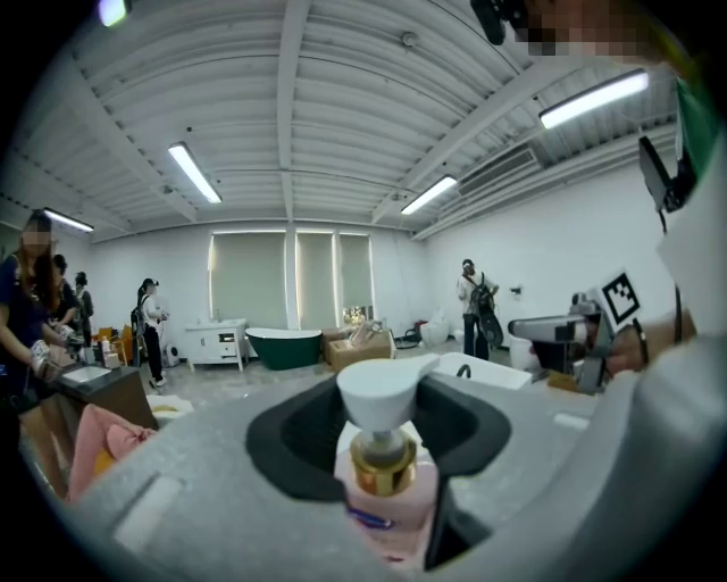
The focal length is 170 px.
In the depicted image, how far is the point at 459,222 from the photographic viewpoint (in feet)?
11.036

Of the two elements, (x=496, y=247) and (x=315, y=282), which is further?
(x=315, y=282)

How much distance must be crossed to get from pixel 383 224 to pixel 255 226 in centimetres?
278.8

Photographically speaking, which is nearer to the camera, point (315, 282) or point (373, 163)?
point (373, 163)

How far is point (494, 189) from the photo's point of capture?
2102mm

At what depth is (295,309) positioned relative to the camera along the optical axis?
3.296 m

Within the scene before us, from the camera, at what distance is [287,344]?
2.536 metres

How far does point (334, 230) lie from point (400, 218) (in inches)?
62.45

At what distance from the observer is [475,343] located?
2.231 metres

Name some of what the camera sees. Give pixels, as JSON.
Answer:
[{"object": "pink pump bottle", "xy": [386, 483]}]

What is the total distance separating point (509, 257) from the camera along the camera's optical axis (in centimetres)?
248.1

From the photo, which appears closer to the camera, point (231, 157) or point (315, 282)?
point (231, 157)

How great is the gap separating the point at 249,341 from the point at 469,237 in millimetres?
4798

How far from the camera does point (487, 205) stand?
8.036ft

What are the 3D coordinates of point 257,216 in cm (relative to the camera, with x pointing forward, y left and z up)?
(283.2, 221.7, 137.2)

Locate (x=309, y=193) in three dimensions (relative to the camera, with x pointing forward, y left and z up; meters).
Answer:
(2.695, 1.089, 1.637)

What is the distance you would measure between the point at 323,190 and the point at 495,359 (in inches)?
158.53

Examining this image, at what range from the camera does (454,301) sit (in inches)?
144.01
